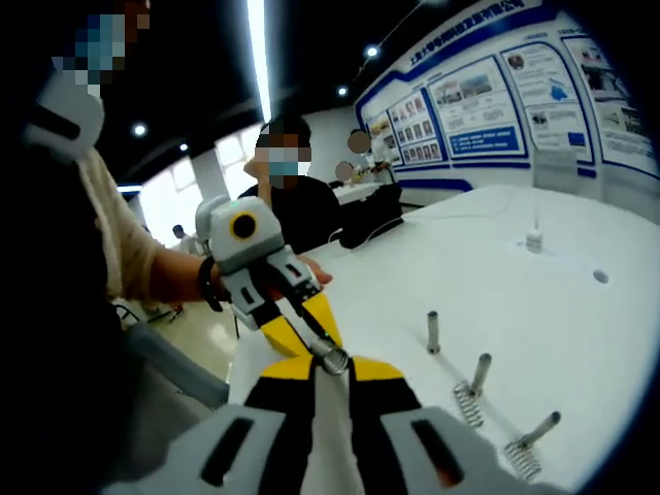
1. Find the depth of the spot at 434,101. Give it in inches.
79.3
2. distance camera the spot at 310,364
Give it in inches.
3.9
3. the depth at the spot at 182,172? Give it in inches.
148.0
